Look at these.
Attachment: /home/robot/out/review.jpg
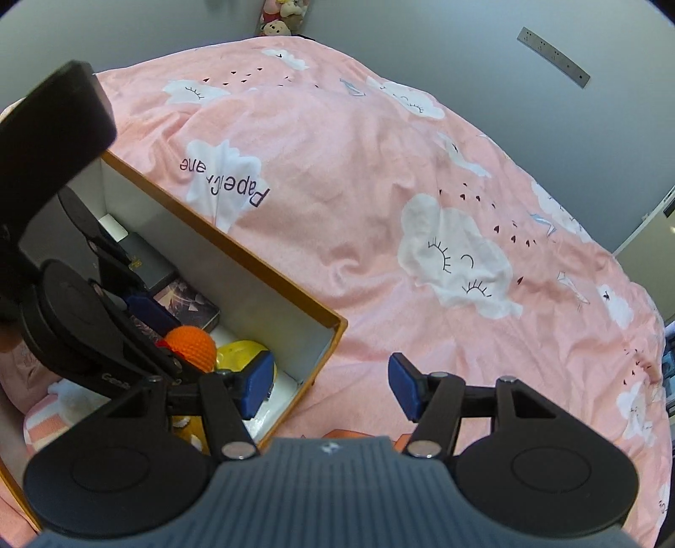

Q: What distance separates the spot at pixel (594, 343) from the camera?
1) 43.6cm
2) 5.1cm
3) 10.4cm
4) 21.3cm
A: 1) 43.6cm
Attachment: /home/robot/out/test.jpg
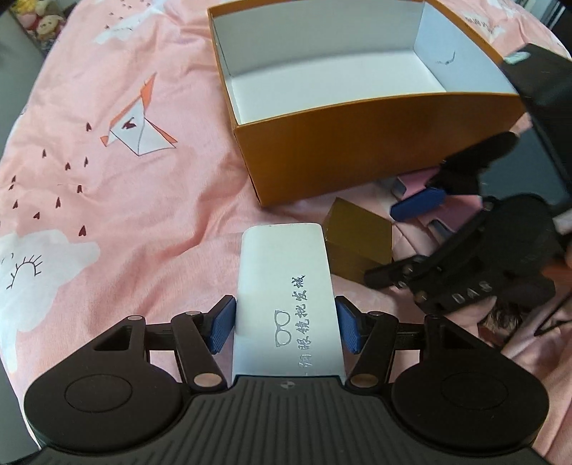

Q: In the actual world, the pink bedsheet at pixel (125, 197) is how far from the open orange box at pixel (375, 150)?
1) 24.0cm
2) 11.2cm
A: 1) 24.0cm
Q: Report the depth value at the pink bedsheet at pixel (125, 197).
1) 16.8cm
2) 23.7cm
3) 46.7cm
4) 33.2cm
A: 2) 23.7cm
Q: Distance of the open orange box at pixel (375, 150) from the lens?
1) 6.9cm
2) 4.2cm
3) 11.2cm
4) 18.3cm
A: 4) 18.3cm
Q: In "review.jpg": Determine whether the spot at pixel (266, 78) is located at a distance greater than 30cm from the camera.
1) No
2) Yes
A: 2) Yes
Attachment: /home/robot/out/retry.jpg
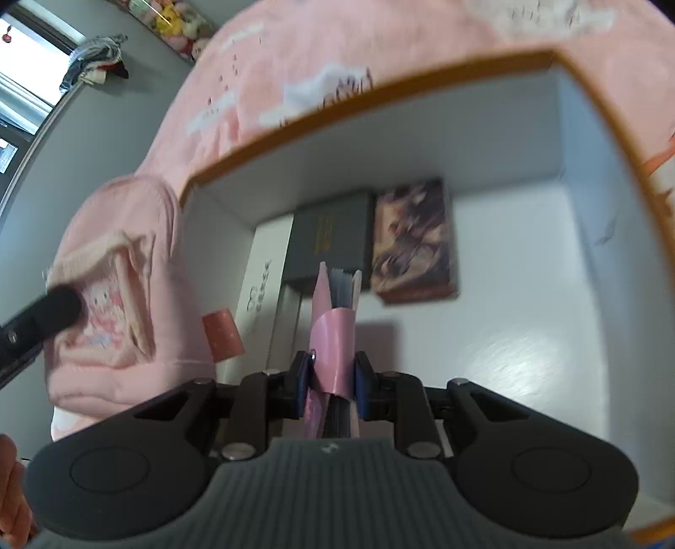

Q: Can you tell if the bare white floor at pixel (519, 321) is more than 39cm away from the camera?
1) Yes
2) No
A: 2) No
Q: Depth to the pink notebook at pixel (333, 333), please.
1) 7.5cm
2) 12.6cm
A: 2) 12.6cm
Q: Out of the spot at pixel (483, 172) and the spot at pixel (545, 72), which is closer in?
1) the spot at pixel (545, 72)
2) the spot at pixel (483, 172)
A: 1) the spot at pixel (545, 72)
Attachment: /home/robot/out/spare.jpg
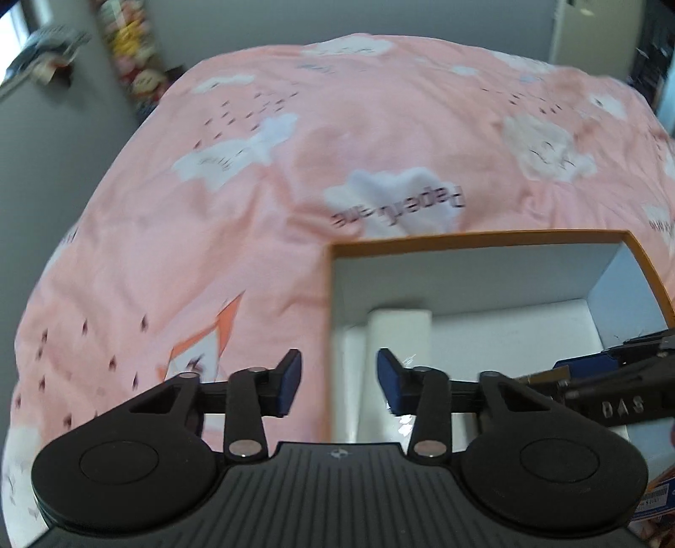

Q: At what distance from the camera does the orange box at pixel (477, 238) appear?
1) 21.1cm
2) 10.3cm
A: 1) 21.1cm
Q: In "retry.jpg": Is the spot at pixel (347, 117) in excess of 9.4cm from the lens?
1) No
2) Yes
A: 2) Yes
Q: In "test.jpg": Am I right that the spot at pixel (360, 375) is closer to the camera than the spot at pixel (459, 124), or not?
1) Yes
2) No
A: 1) Yes
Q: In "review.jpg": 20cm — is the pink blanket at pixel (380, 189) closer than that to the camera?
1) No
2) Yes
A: 1) No
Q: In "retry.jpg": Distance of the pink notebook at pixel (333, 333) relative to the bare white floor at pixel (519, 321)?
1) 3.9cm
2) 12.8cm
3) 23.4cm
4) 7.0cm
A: 2) 12.8cm
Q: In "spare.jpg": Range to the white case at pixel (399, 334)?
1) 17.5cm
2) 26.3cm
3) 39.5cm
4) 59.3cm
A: 2) 26.3cm
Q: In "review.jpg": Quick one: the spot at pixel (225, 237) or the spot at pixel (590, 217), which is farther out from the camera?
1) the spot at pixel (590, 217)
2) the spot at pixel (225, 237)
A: 1) the spot at pixel (590, 217)
